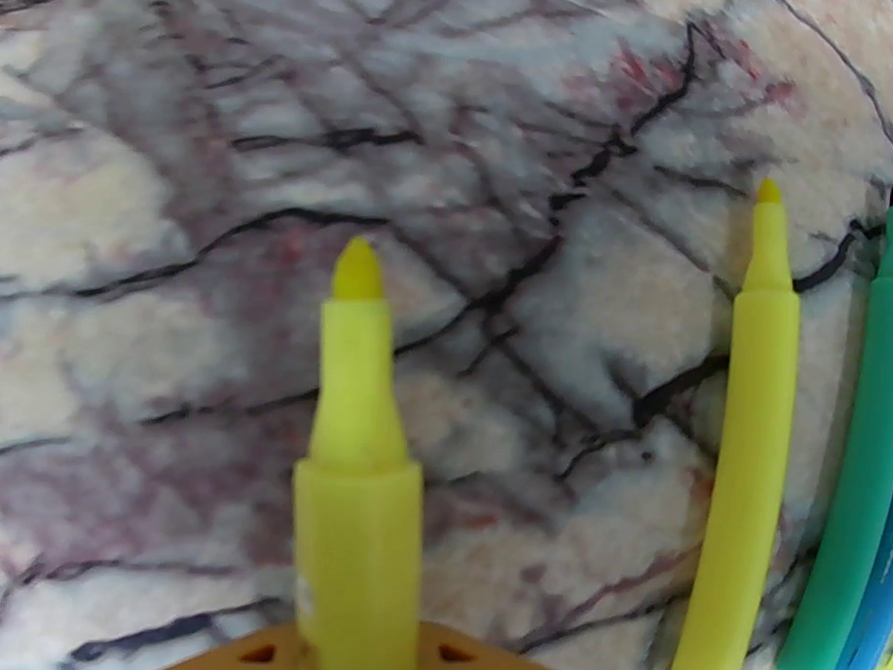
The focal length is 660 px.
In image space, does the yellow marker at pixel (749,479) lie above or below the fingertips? Above.
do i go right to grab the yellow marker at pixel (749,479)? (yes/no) Yes.
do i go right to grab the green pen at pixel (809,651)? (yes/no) Yes.
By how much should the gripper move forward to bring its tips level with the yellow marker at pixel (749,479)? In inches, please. 0.6 inches.
